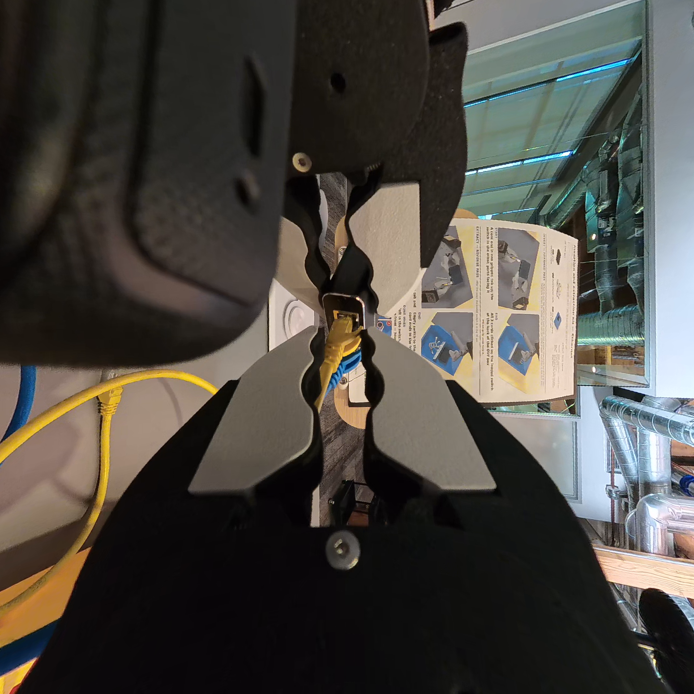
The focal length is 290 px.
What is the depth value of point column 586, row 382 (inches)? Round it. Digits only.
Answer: 96
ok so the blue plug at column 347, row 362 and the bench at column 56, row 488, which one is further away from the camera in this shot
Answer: bench
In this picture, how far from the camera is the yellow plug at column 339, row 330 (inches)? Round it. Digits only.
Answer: 6
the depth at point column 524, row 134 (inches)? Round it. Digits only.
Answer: 160
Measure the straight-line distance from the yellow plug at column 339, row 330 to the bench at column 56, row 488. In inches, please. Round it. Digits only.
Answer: 11
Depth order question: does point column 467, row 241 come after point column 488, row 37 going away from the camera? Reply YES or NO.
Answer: NO
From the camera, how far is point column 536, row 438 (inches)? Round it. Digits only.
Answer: 141
